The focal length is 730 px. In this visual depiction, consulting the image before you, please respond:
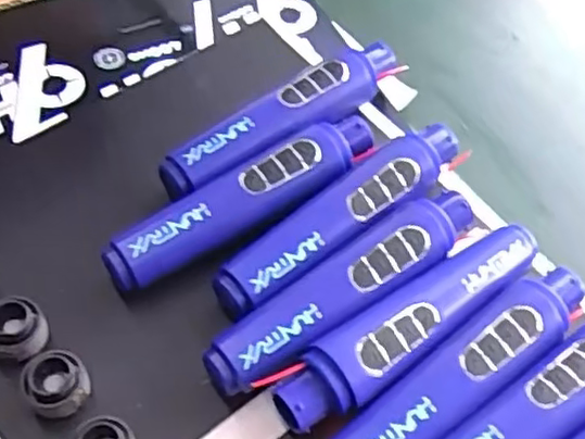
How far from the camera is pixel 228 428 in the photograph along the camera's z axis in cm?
37.3

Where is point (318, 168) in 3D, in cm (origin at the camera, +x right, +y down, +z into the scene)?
(1.6, -3.0, 42.9)

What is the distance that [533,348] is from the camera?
36.7cm

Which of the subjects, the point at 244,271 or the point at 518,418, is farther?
the point at 244,271

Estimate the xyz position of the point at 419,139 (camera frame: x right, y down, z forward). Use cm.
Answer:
(7.9, -5.0, 44.7)

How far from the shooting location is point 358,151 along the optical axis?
17.82 inches

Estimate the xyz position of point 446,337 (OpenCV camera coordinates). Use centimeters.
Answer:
(8.1, 6.2, 37.7)

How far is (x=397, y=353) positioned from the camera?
0.367 meters

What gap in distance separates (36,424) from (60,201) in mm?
153

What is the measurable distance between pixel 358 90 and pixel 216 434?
23.7 centimetres

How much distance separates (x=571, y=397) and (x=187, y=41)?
365mm

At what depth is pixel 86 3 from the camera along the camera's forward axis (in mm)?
558

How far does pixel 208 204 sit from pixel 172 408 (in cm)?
11.1

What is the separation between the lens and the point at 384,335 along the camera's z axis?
368 mm

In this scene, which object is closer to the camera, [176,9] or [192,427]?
[192,427]

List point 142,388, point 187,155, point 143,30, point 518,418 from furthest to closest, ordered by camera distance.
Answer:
point 143,30 > point 187,155 > point 142,388 > point 518,418

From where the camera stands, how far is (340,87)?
1.523ft

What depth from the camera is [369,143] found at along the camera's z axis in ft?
1.489

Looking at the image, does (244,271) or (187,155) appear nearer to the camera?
(244,271)

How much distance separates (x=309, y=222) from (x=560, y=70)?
0.275 metres

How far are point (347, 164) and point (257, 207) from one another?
0.205 feet

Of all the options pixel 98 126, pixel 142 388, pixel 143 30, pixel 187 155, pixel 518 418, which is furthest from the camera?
pixel 143 30

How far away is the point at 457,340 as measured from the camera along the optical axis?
36.9 centimetres
